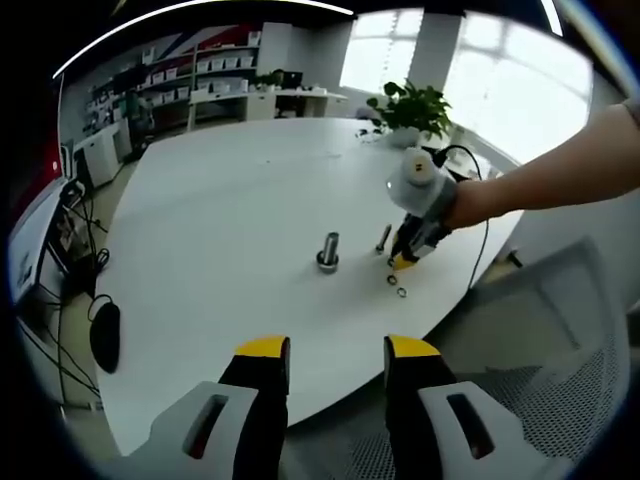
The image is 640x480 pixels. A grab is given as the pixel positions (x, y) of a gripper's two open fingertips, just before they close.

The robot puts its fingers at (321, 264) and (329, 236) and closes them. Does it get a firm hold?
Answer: Yes

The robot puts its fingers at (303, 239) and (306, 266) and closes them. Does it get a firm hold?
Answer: No

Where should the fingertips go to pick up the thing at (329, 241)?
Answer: [[316, 248], [342, 254]]

